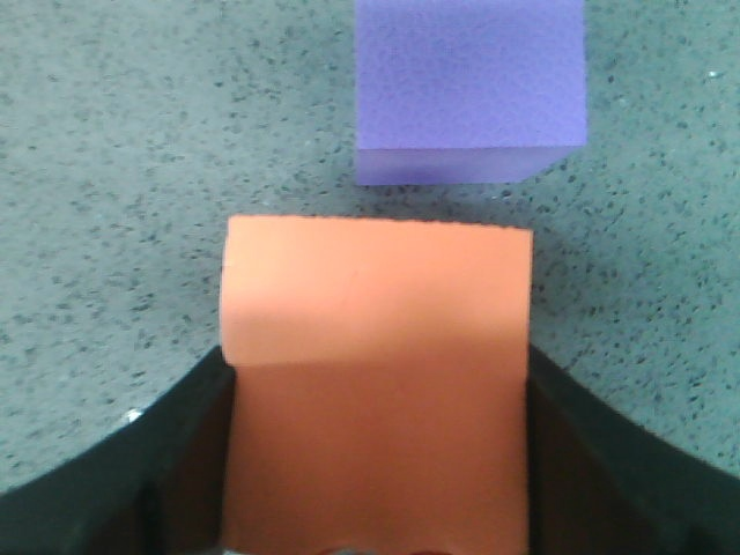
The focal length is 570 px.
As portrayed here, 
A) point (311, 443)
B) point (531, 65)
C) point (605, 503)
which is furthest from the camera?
point (531, 65)

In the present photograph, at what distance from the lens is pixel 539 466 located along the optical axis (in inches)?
3.74

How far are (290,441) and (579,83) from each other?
0.115 metres

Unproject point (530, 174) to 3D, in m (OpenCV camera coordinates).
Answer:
(0.053, -0.026, 0.188)

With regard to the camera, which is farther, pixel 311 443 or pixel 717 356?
pixel 717 356

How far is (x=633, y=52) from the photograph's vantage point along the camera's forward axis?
21.1 centimetres

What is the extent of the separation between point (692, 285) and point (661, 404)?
0.145 ft

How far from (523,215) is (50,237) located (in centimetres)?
17.1

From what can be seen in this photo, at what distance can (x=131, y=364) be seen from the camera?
204 millimetres

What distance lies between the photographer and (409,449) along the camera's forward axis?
101 mm

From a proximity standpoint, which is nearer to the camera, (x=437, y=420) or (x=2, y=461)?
(x=437, y=420)

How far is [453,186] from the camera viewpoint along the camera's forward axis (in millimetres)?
207

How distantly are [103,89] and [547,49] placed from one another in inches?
6.12

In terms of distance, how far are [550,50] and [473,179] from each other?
5.7 centimetres

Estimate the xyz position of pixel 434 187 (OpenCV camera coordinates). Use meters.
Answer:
(0.023, -0.023, 0.207)

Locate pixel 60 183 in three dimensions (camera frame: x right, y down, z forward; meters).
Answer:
(-0.112, -0.025, 0.207)

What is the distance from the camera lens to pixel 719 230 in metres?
0.208

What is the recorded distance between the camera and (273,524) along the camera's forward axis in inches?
3.92

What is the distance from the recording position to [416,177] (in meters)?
0.191

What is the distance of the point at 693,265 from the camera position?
0.680 feet

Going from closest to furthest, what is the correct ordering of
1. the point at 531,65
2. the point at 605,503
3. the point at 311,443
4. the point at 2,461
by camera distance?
the point at 605,503 → the point at 311,443 → the point at 531,65 → the point at 2,461

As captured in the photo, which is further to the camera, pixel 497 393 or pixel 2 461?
pixel 2 461

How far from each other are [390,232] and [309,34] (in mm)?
134
